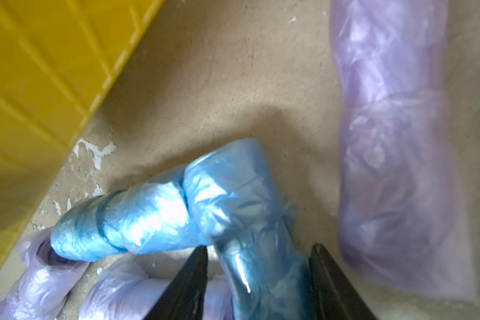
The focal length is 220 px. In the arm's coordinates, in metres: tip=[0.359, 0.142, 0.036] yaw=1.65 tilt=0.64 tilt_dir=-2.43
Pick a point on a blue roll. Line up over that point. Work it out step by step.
Blue roll: pixel (251, 209)
Going straight down, the gripper lands at: (258, 257)
Error right in the image: about -0.001 m
Error up in the image: about 0.020 m
Image right, in the arm's axes = (cos(yaw), sin(yaw)) = (cos(1.65), sin(1.65)) = (-0.079, 0.997)
Image up, in the arm's axes = (-sin(yaw), cos(yaw)) = (-0.997, -0.079)
Move = error right * image right + error up * image up = -0.001 * (-0.079, 0.997) + 0.020 * (-0.997, -0.079) = (-0.020, -0.003) m
Target = tip + move = (0.359, 0.142) + (-0.020, -0.003) = (0.339, 0.139) m
Length of the move = sqrt((-0.020)^2 + (-0.003)^2) = 0.02022 m
Lined up to begin with (within 0.02 m)? 0.02022 >= 0.02, so no
